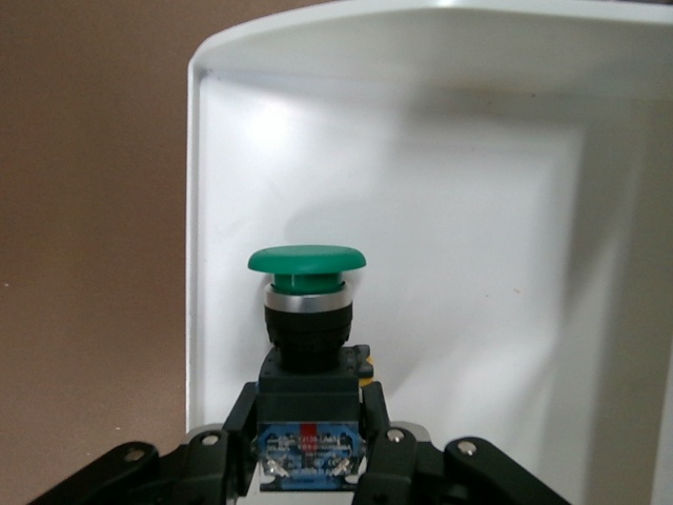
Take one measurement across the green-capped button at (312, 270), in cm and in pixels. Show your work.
Real size ≈ 3.4 cm
Edge pixels: (252, 270), (350, 270)
Size in the image = 350 - 252 = 98 px
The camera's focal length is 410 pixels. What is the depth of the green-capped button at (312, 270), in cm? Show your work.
Distance = focal length · real size / size in the image = 410 · 3.4 / 98 = 14.2 cm
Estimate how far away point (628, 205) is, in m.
0.198
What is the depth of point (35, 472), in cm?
25.4
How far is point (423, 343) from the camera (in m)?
0.213
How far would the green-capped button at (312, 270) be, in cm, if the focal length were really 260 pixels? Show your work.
Distance = focal length · real size / size in the image = 260 · 3.4 / 98 = 9.0 cm
